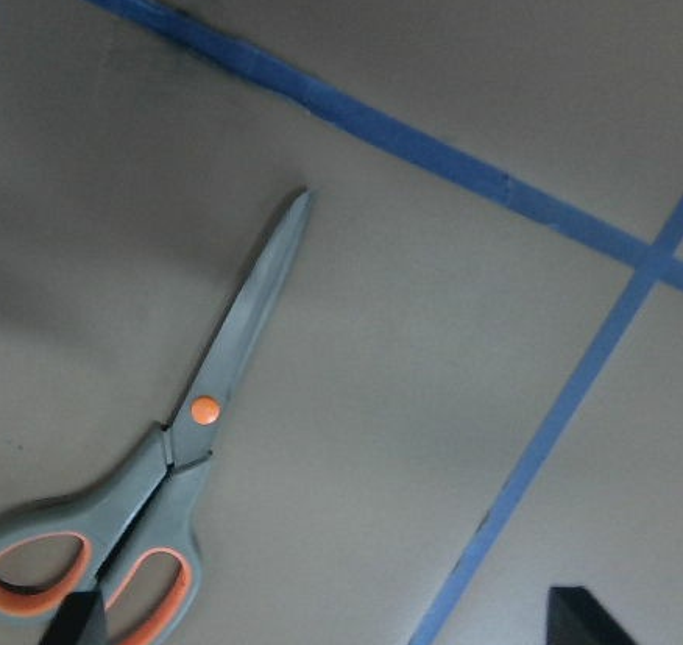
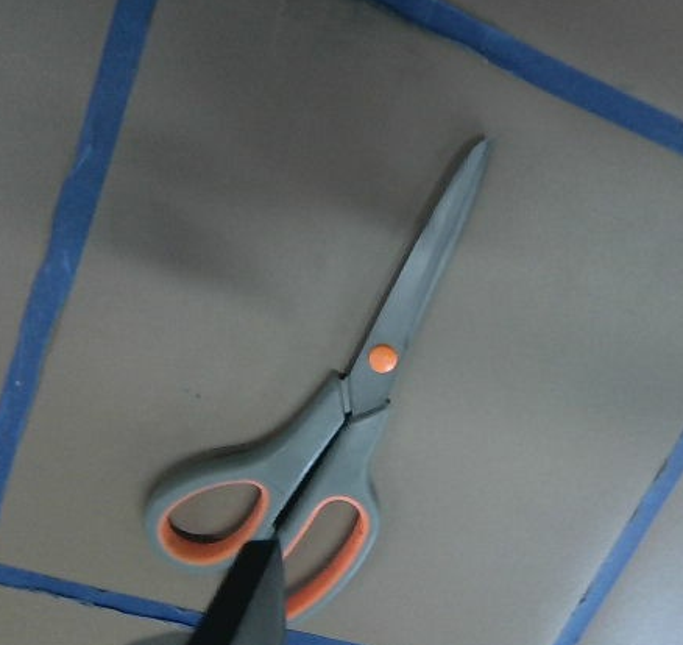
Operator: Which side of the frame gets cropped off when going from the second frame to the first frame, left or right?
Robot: left
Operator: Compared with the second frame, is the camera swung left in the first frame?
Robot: no
